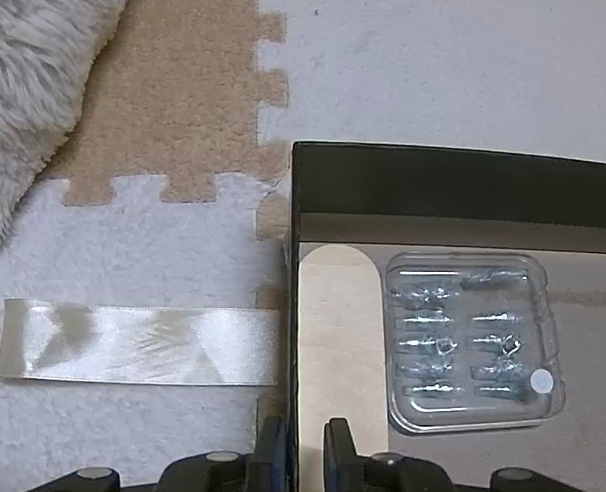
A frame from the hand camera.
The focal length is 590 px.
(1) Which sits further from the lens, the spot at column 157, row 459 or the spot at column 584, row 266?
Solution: spot at column 584, row 266
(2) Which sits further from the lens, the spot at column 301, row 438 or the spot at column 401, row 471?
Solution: spot at column 301, row 438
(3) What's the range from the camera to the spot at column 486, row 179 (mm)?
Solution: 211
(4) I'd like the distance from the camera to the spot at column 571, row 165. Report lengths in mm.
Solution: 200
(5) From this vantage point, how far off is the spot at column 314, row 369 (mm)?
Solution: 210
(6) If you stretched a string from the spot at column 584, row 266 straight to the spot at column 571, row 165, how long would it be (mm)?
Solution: 73
